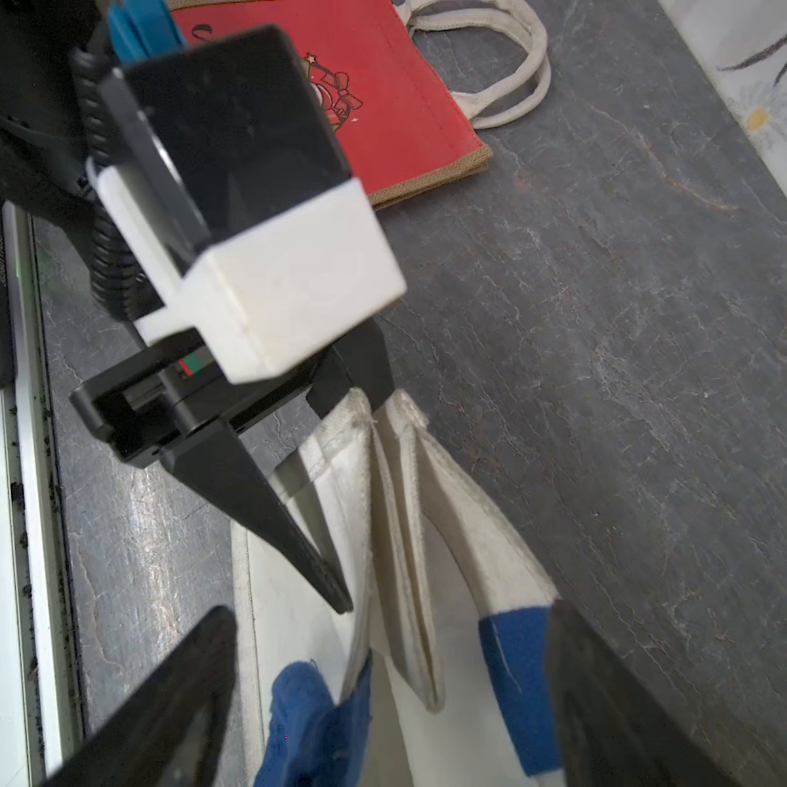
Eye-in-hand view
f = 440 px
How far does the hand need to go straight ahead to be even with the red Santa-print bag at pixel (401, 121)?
Approx. 41.1cm.
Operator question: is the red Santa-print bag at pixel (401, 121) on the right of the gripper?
Yep.
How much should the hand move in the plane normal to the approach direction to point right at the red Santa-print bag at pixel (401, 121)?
1.3cm right and 10.6cm up.
